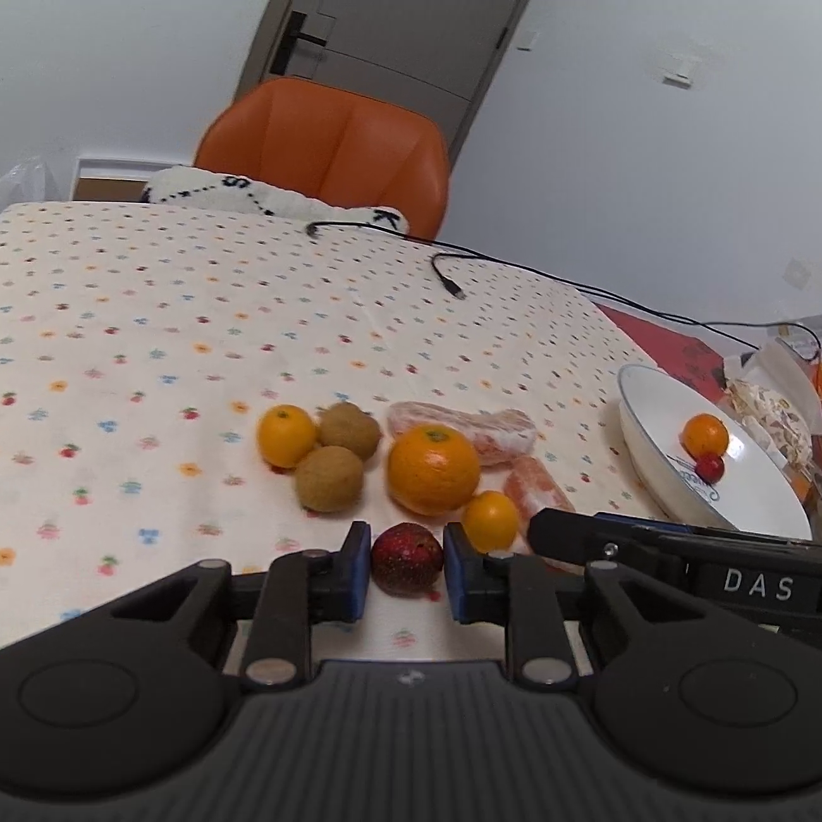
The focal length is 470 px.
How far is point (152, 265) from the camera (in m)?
0.277
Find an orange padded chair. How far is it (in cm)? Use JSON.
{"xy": [325, 136], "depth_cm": 76.5}
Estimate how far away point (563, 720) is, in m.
0.049
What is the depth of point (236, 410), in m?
0.203
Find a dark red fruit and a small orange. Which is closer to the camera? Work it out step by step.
Dark red fruit: pixel (407, 559), depth ≈ 14.0 cm
Small orange: pixel (490, 521), depth ≈ 18.0 cm
Comparison: 14.0 < 18.0
Answer: dark red fruit
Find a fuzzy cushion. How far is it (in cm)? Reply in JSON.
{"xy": [263, 196], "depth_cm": 69.9}
